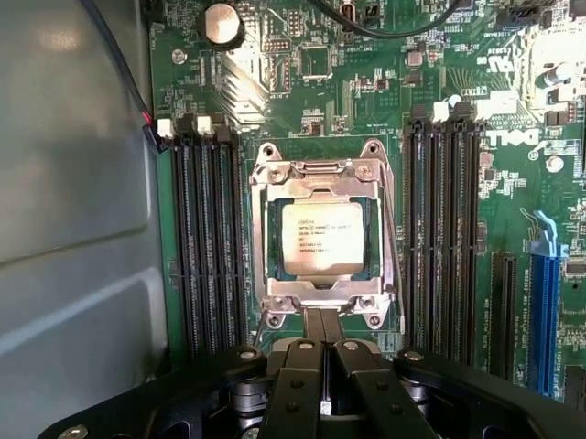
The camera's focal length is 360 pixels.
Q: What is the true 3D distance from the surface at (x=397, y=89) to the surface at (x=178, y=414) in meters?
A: roughly 0.174 m
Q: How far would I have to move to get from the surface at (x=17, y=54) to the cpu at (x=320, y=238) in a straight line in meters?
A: roughly 0.141 m
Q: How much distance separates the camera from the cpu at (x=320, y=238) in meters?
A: roughly 0.189 m
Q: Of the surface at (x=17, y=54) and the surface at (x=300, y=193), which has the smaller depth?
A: the surface at (x=17, y=54)
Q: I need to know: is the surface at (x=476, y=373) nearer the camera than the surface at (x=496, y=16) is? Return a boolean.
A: true
